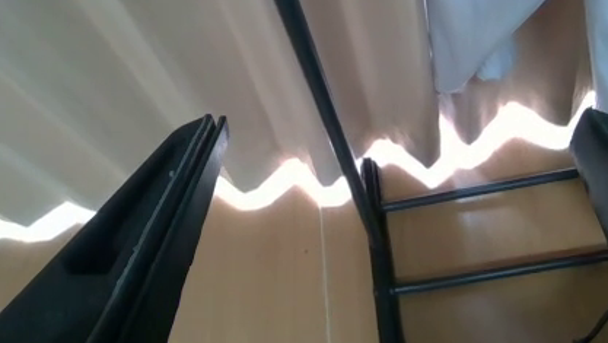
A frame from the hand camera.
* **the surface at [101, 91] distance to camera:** 0.75 metres
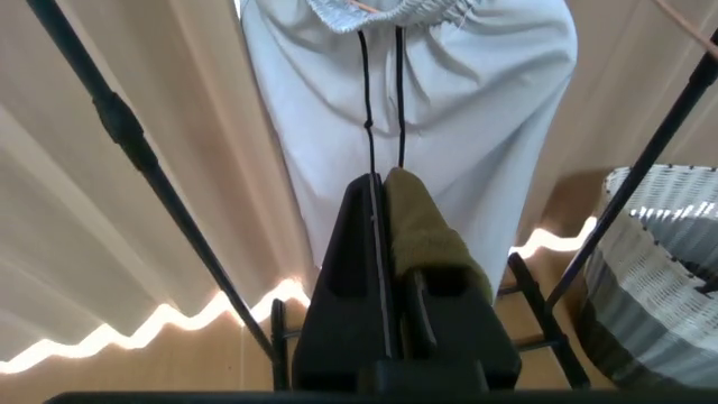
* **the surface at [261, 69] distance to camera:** 0.52 metres
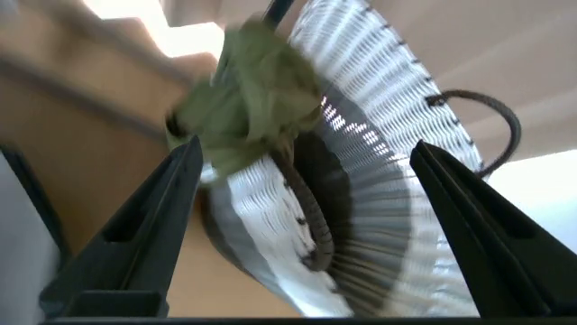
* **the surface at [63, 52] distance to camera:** 0.60 metres
